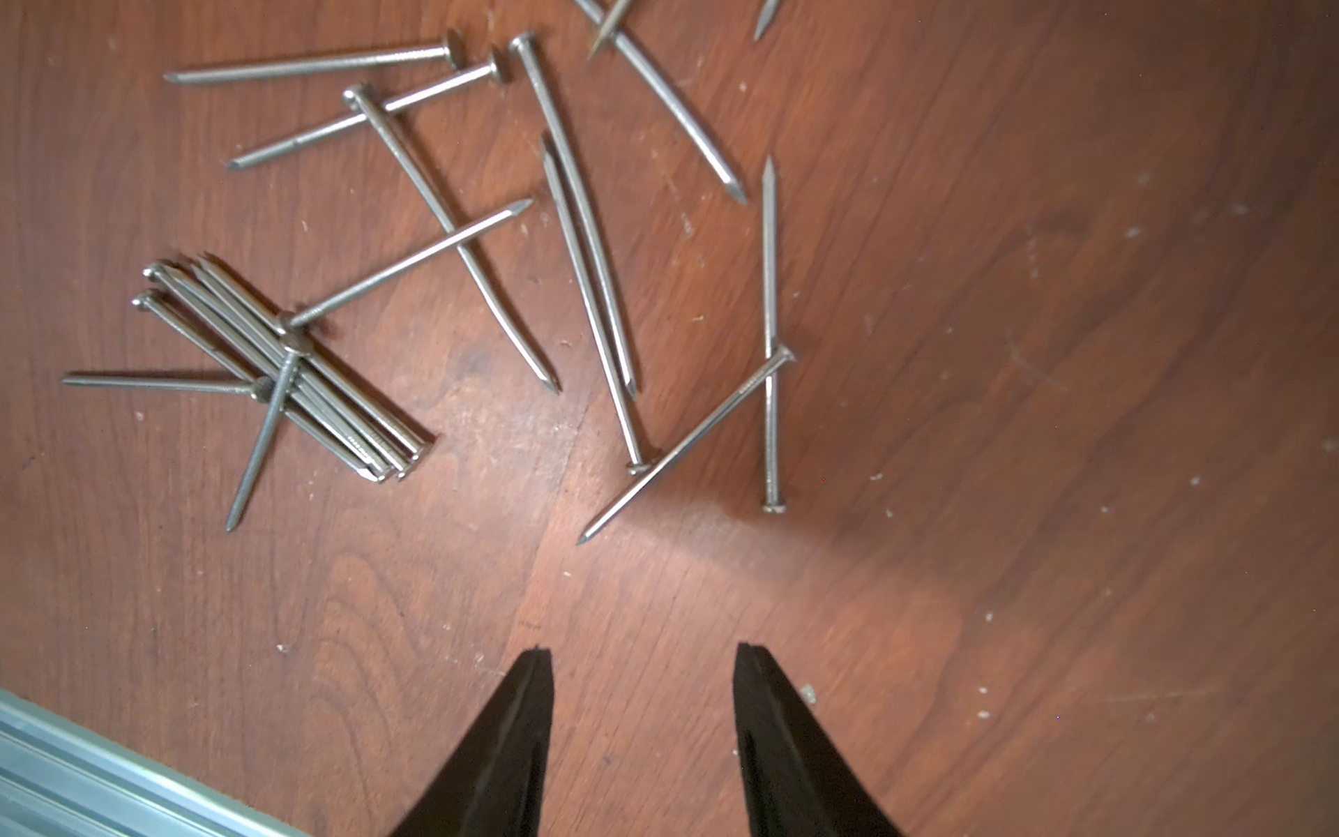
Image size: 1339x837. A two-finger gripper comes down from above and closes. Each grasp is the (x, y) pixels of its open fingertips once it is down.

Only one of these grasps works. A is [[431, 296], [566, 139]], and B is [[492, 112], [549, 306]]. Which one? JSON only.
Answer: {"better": "B", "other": "slips"}

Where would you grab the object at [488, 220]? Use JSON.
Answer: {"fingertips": [[482, 156], [524, 280]]}

